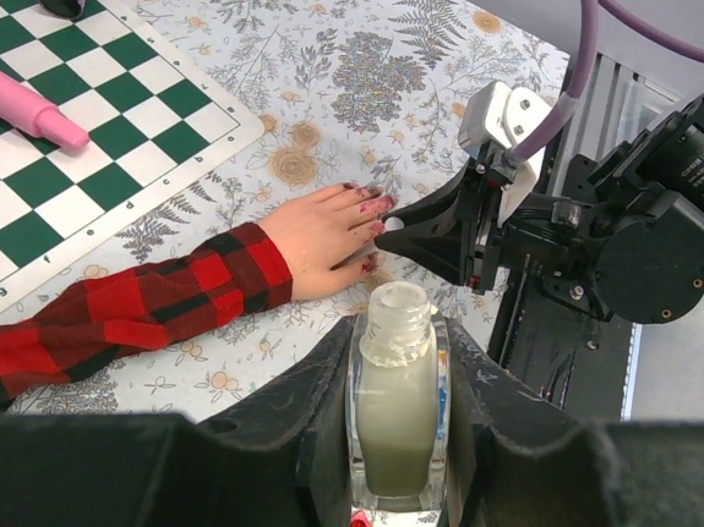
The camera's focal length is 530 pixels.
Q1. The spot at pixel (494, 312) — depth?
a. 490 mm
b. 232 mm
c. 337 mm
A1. a.

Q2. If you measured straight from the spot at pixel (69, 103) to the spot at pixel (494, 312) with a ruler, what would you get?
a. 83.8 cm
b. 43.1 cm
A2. b.

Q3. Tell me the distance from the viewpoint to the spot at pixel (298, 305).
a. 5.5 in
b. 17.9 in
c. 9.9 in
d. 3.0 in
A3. b.

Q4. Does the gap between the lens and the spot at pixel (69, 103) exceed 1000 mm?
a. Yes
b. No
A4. b.

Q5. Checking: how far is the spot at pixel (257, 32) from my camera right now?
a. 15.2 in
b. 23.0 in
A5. b.

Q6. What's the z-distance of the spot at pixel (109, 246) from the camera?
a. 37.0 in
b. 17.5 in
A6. b.

